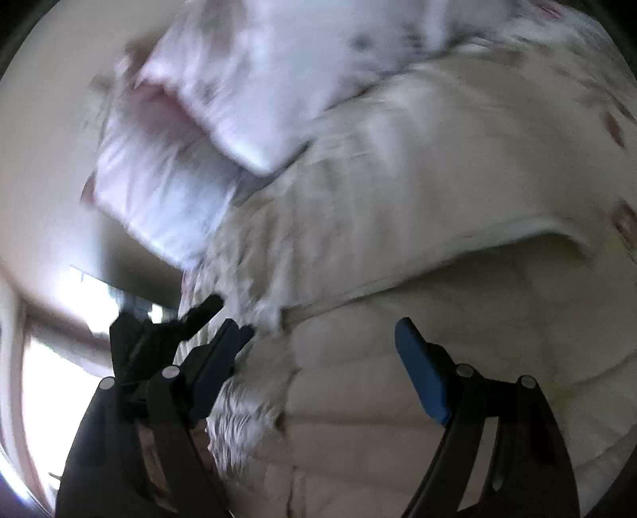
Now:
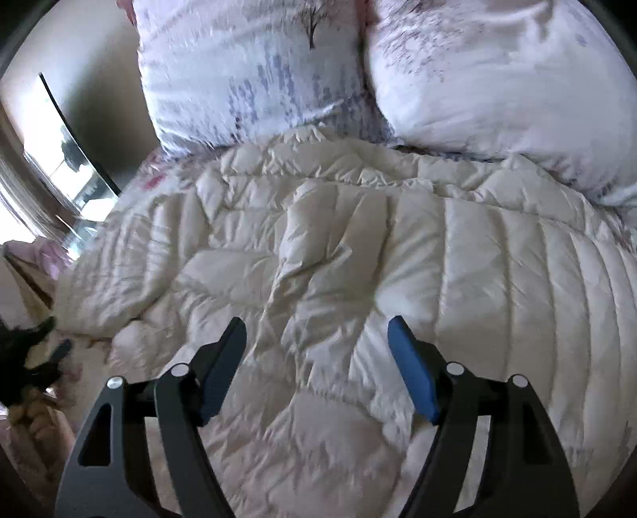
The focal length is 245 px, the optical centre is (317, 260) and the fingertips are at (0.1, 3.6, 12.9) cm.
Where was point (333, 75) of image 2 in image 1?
[217, 172]
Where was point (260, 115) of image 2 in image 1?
[210, 216]
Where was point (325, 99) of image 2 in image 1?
[226, 185]
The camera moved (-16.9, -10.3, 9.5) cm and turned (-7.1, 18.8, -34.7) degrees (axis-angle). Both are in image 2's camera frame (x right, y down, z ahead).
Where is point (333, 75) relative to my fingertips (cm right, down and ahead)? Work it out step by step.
Match in image 1: (217, 172)
Lens distortion: too large to triangulate
Depth by eye ≈ 21.2 cm
Right of the camera ≈ 1.8 cm
Down from the camera ≈ -20.3 cm
From the fingertips = (right, down, depth) - fingertips = (1.8, -20.3, 21.2) - (0.1, 3.6, 12.9) = (1.7, -23.9, 8.3) cm
Is that point where the fingertips would close? no
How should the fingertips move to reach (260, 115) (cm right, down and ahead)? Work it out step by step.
Match in image 1: (210, 216)
Lens distortion: large, but it mostly cancels out here
Corrected for the turn = (210, 216) rotated by (7.1, -18.8, 34.7) degrees = (162, 77)
Parallax in x = 162 - 260 = -98 px
Pixels from centre = 162 - 317 = -155 px
Depth = (focal length · move right - pixels from centre · move ahead) / parallax = (245 · (-16.9) - (-155) · 9.5) / (-98) = (-4140.5 - (-1472.5)) / (-98) = -2668 / (-98) = 27.2 cm
Right of the camera ≈ -7.3 cm
Down from the camera ≈ -18.8 cm
From the fingertips = (right, down, depth) - fingertips = (-7.3, -18.8, 27.2) - (0.1, 3.6, 12.9) = (-7.4, -22.4, 14.3) cm
Is that point where the fingertips would close? no
